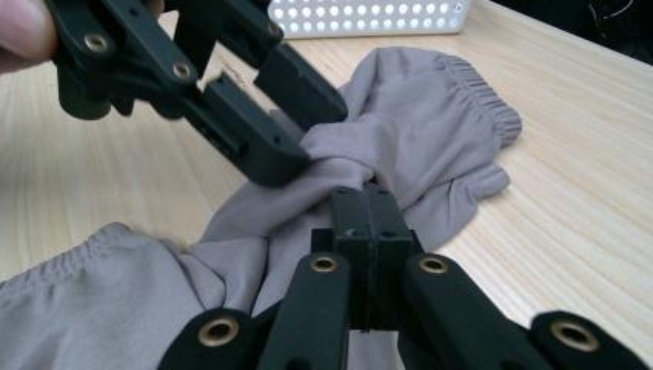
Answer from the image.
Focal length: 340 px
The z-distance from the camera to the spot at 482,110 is 25.1 cm.
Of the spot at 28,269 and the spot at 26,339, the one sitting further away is the spot at 28,269.
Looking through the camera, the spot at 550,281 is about 18.2 cm away.
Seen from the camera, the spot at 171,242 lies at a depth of 19.9 cm.
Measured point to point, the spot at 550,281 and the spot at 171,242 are 21.6 cm apart.
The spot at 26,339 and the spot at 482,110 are 31.1 cm apart.
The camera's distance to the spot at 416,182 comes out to 21.3 cm.
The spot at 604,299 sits 17.5 cm from the camera.
